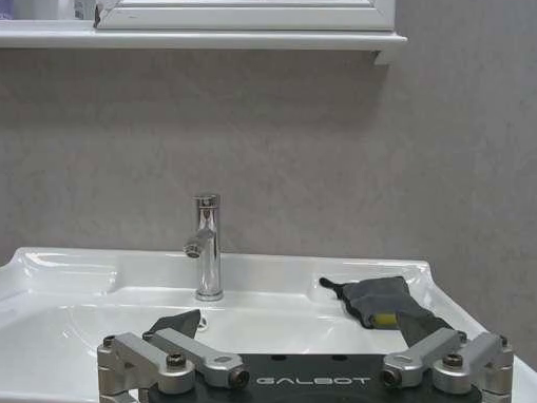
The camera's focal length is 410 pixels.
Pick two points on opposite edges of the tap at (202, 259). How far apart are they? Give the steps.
Real size ≈ 19.2 cm
Edges: (201, 194), (203, 300)
Size in the image = √((203 - 201)² + (300 - 194)²) = 106 px
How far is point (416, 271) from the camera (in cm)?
76.1
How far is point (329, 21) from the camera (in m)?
0.646
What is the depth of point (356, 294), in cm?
69.9
